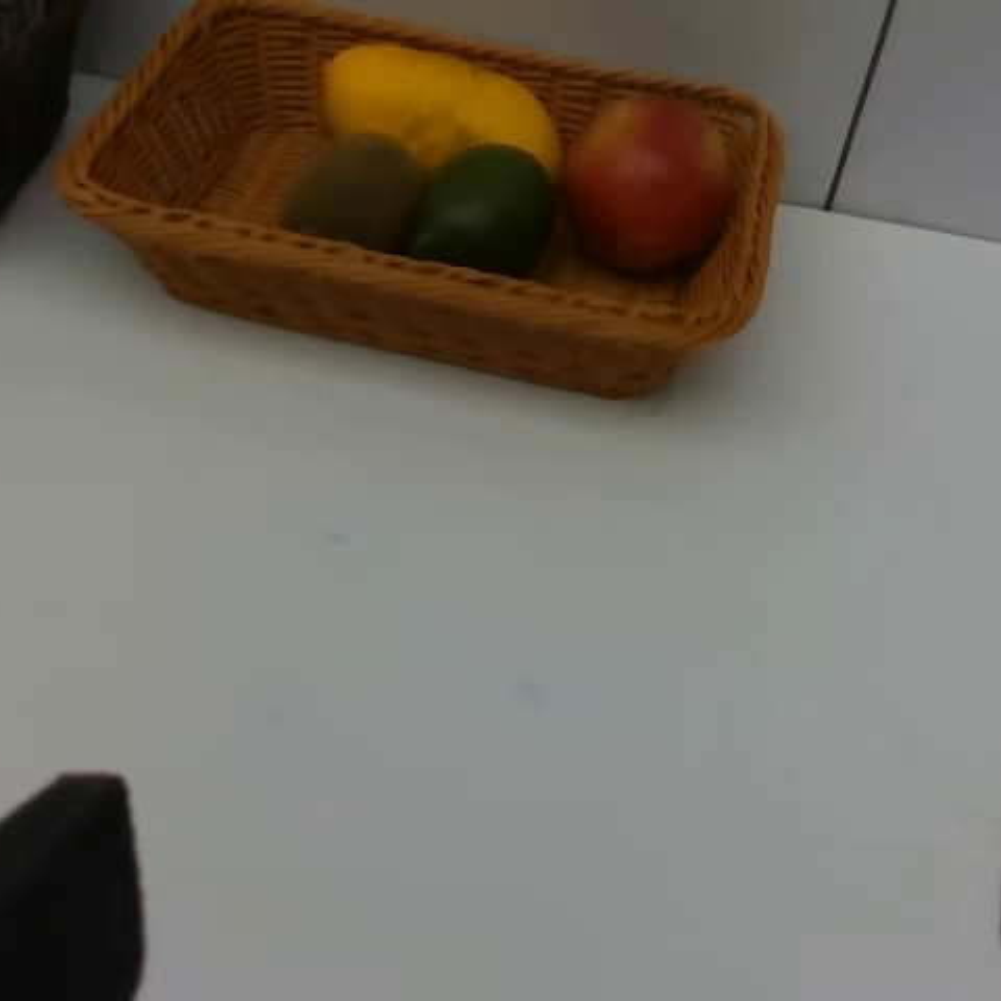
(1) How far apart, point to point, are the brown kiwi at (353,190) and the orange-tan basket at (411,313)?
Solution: 0.063 metres
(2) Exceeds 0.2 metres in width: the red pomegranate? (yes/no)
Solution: no
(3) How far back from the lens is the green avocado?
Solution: 0.544 metres
